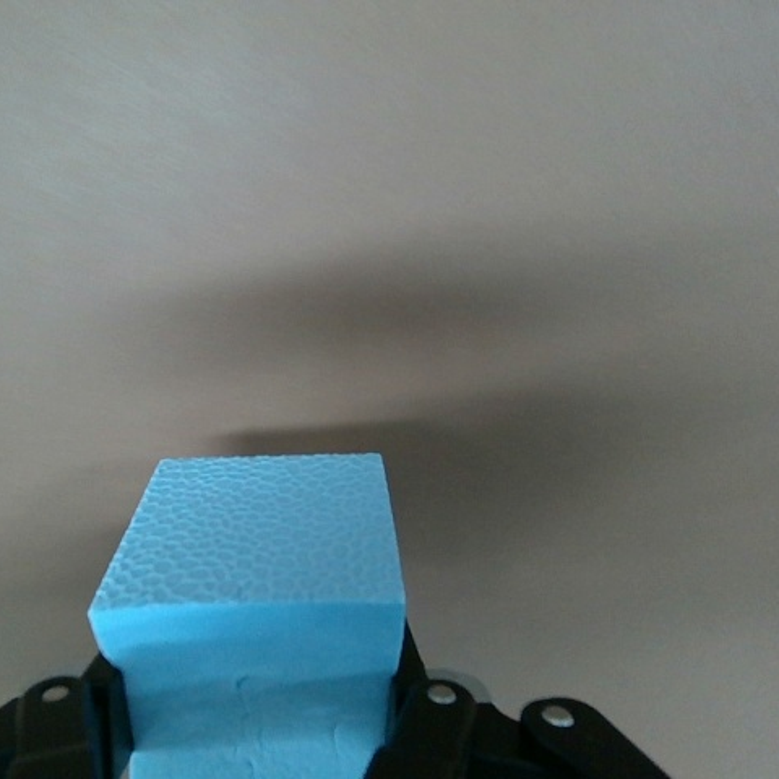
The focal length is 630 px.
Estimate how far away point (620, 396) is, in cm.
21.4
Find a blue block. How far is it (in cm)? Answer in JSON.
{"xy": [249, 607], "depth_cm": 11.9}
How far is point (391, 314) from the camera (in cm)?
20.1
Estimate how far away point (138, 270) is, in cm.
19.2
